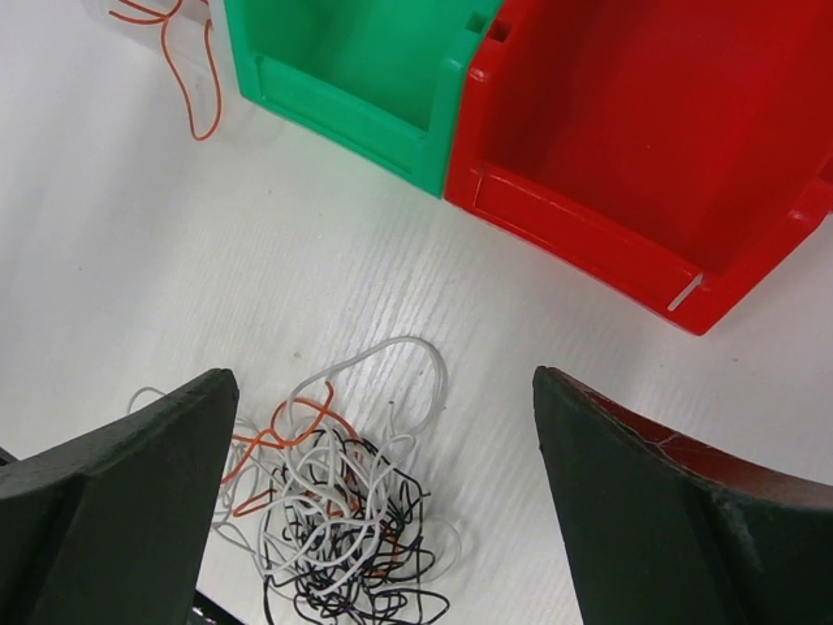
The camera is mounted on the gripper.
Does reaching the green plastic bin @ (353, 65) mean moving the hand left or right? Left.
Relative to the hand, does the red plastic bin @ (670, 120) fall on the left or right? Right.
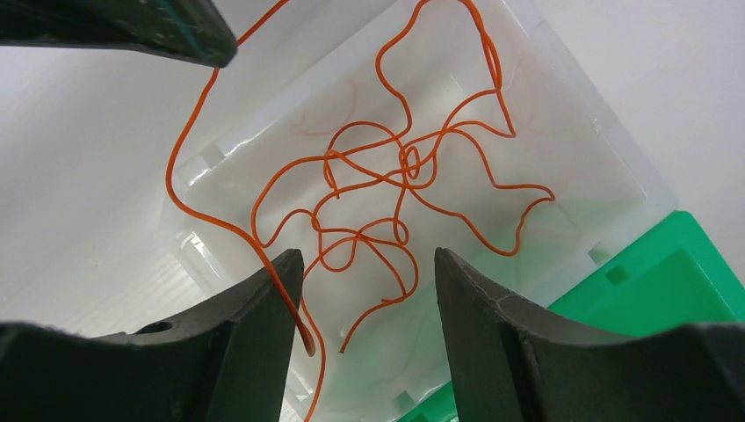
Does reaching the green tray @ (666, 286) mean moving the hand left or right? Right.
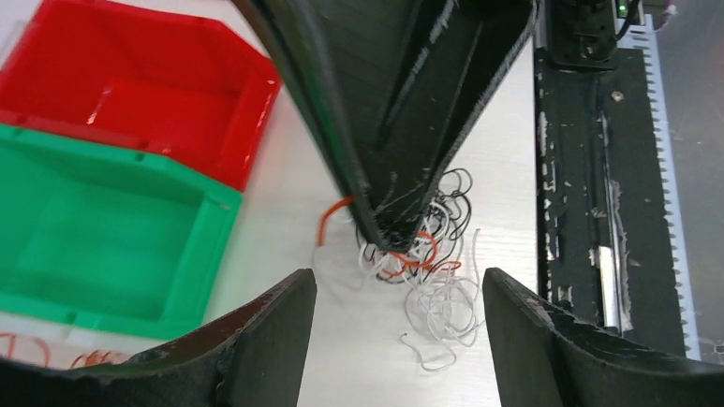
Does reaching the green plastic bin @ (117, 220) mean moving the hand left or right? Left.
